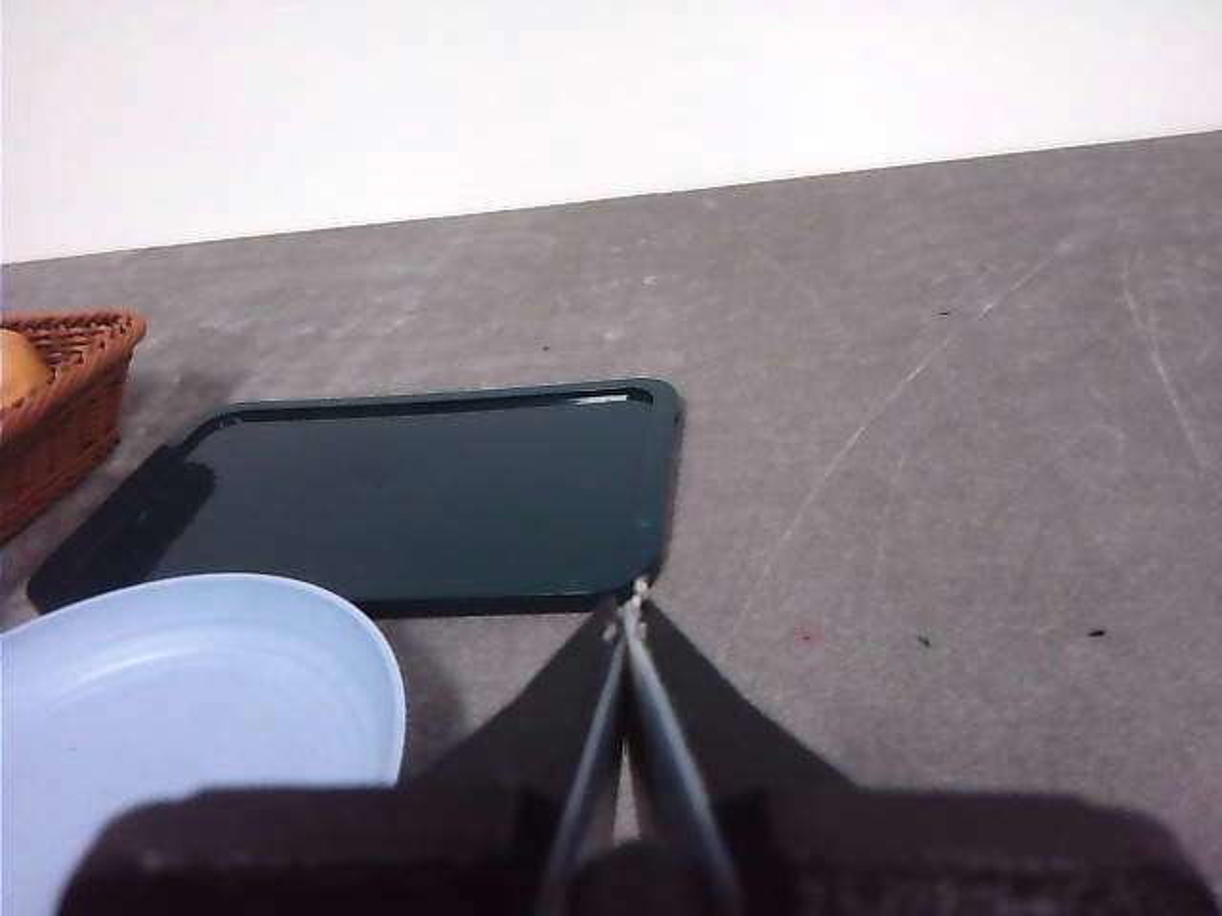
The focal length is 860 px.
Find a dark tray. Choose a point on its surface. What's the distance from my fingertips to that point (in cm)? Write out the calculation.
Where the fingertips would meet: pixel (625, 621), depth ~ 13.4 cm
Dark tray: pixel (411, 497), depth ~ 38.9 cm
Forward = object depth - fingertip depth = 38.9 - 13.4 = 25.5 cm
Right of the fingertips ~ -9.7 cm
Down from the fingertips ~ -0.7 cm
Total distance = sqrt(forward**2 + right**2 + down**2) = sqrt(25.5**2 + (-9.7)**2 + (-0.7)**2) = 27.3 cm
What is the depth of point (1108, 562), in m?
0.299
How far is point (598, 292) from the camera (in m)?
0.571
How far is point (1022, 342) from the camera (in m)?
0.434
